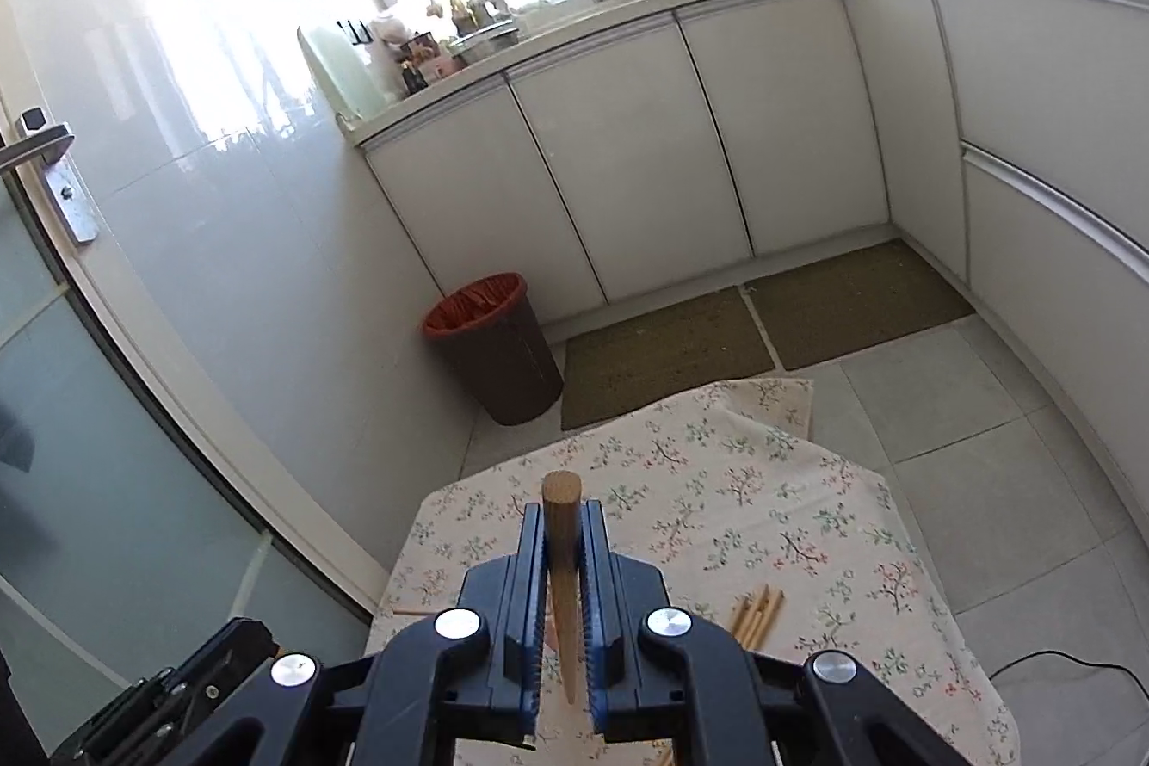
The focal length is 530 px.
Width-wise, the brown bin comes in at 22 centimetres.
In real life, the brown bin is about 36 centimetres long.
